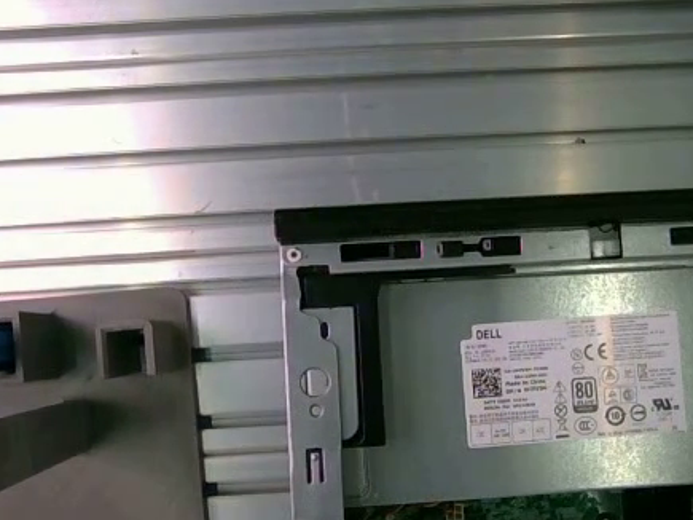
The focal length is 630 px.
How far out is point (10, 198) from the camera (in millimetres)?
379

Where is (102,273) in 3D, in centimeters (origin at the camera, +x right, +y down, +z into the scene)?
(-14.5, 0.8, 37.5)

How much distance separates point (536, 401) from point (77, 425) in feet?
0.844

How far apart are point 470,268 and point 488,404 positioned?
0.047 metres

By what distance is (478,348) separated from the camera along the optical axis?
0.709 feet

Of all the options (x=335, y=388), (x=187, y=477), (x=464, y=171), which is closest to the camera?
(x=335, y=388)

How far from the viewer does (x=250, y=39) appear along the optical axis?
1.288 ft

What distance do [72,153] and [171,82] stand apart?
73 millimetres

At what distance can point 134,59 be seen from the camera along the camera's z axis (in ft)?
1.279

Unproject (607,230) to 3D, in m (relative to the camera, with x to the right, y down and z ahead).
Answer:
(0.088, -0.010, 0.212)

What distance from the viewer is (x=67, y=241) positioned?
0.377 m

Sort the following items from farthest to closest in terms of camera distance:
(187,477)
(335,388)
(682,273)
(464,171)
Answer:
(464,171)
(187,477)
(682,273)
(335,388)

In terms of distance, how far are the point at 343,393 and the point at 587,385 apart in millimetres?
86

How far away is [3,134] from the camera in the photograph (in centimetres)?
38.4

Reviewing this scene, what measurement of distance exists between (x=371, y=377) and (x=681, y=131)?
297 millimetres

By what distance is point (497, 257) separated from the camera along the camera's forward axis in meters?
0.211

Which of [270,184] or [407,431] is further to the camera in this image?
[270,184]

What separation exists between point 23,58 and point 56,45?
22 millimetres

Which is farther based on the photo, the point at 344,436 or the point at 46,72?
the point at 46,72

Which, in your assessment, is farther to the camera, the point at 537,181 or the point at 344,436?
the point at 537,181

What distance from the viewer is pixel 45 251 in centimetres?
37.6

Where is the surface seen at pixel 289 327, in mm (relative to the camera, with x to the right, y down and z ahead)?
(-18, 22, 202)

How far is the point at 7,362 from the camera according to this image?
32.5cm
